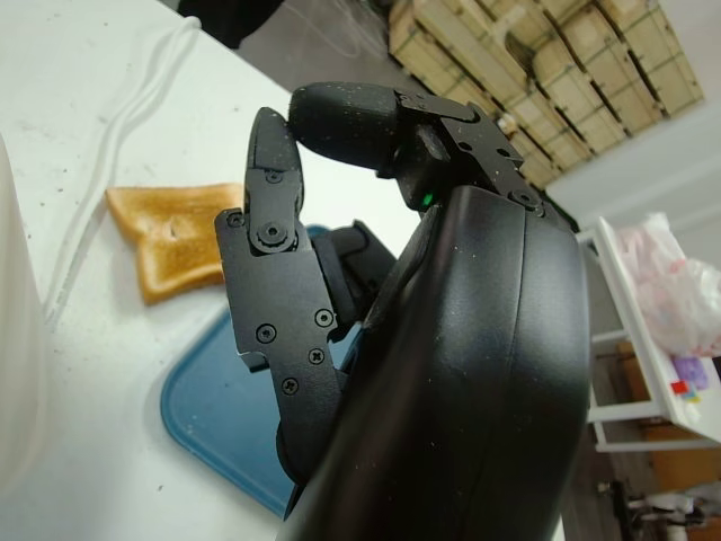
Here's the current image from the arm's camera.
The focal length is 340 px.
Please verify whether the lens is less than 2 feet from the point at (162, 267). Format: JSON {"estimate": true}
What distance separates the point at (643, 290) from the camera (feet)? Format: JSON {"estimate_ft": 4.1}
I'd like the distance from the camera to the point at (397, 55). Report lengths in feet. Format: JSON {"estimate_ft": 8.2}
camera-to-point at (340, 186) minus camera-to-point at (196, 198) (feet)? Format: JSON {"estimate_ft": 0.5}
